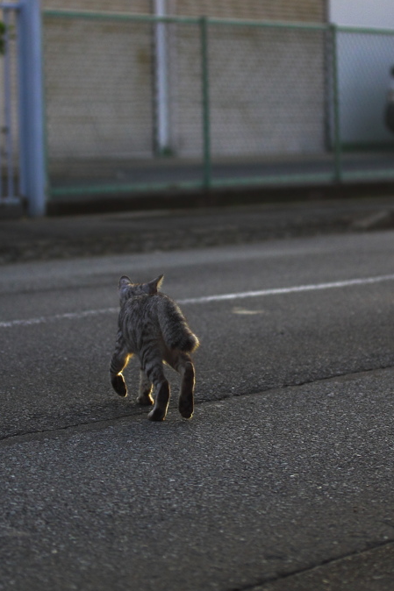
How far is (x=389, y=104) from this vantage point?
57.5ft

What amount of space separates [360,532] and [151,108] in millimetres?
12192

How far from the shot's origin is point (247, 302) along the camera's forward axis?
7.83m

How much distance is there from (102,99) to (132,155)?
2.46 ft

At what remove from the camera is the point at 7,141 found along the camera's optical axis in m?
12.8

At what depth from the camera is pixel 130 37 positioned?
14.9 metres

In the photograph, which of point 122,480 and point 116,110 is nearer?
point 122,480

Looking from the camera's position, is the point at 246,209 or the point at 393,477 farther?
the point at 246,209

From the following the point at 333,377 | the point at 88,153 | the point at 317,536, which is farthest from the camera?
the point at 88,153

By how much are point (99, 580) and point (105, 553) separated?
181mm

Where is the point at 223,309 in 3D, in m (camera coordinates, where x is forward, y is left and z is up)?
(7.54, -0.16, -0.08)

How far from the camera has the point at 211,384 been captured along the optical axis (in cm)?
545

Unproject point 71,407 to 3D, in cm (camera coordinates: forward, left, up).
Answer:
(503, 51, -45)

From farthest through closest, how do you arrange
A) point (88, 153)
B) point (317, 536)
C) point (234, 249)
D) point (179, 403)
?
point (88, 153) → point (234, 249) → point (179, 403) → point (317, 536)

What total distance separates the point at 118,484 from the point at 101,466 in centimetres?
21

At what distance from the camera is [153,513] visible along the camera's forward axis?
373cm

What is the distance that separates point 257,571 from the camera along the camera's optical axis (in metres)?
3.28

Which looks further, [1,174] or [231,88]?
[231,88]

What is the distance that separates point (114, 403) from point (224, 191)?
10040 millimetres

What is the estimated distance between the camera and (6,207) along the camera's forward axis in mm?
12966

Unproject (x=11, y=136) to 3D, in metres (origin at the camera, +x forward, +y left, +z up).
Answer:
(12.92, 1.94, 1.66)

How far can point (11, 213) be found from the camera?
1301 centimetres

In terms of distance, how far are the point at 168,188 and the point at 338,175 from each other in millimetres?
2902
